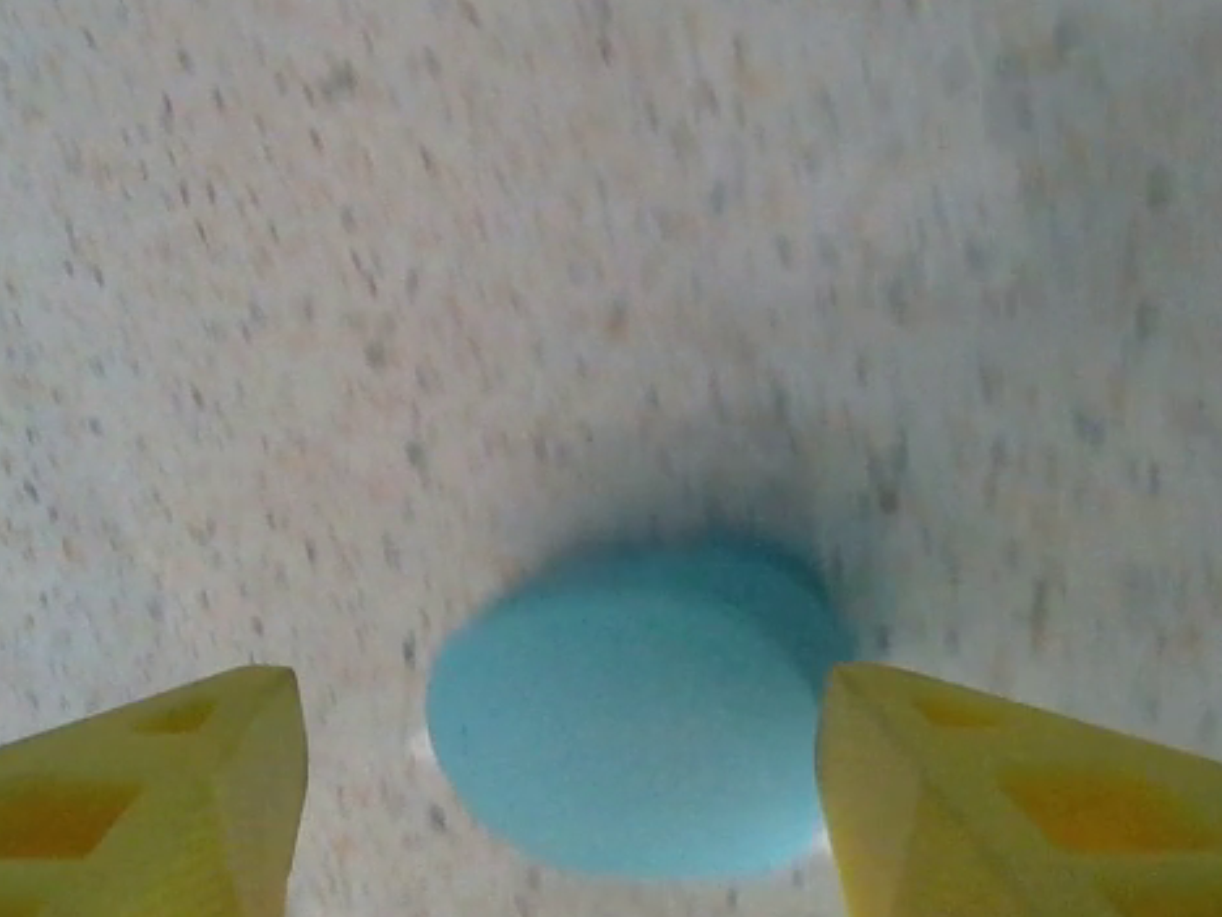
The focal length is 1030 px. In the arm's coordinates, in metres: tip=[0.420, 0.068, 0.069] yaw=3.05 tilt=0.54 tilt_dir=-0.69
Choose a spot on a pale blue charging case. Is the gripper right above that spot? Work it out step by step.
Pale blue charging case: pixel (625, 711)
Spot straight below the gripper: (695, 567)
Gap right in the picture ≈ -0.007 m
Gap up in the picture ≈ -0.018 m
Picture right, in the arm's axes = (cos(yaw), sin(yaw)) = (cos(3.05), sin(3.05)) = (-0.996, 0.091)
Picture up, in the arm's axes = (-sin(yaw), cos(yaw)) = (-0.091, -0.996)
Move = gap right * picture right + gap up * picture up = -0.007 * (-0.996, 0.091) + (-0.018) * (-0.091, -0.996) = (0.009, 0.017) m
New position = tip + move = (0.420, 0.068) + (0.009, 0.017) = (0.429, 0.085) m
Length of the move = sqrt(0.009^2 + 0.017^2) = 0.019 m
Lined up (within 0.02 m)? 0.019 < 0.02, so yes
